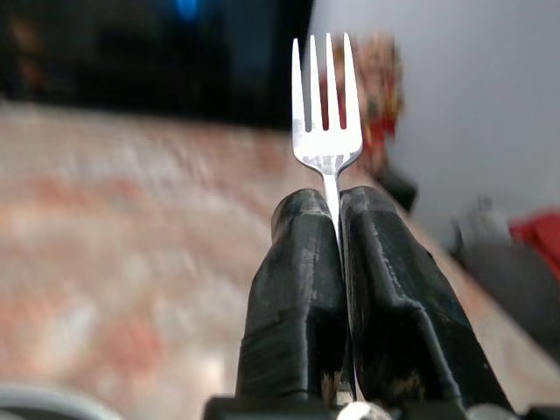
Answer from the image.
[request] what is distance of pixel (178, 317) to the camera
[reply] About 11.3 inches
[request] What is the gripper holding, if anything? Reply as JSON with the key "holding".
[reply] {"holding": "fork"}
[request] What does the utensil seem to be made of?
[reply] It seems to be made of shiny, silver-coloured metal.
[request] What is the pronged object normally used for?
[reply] Picking up and eating food
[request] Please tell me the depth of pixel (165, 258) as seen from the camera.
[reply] About 14.0 inches
